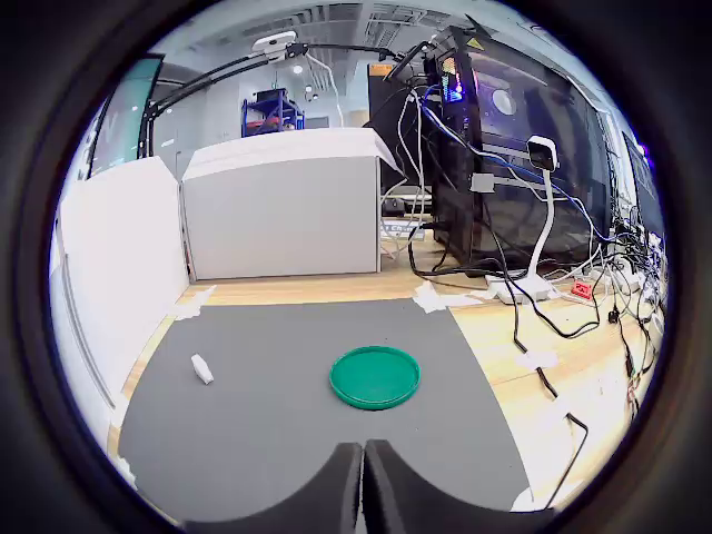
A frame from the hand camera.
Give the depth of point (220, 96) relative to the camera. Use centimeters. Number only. 314.7
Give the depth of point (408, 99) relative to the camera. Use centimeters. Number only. 47.6
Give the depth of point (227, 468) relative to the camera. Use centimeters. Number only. 17.3
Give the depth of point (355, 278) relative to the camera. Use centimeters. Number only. 50.5
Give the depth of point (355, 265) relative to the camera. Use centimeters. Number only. 51.4
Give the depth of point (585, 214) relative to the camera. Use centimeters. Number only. 36.7
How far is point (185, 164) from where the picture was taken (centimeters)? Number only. 305.7
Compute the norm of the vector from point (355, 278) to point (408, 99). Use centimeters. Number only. 34.1
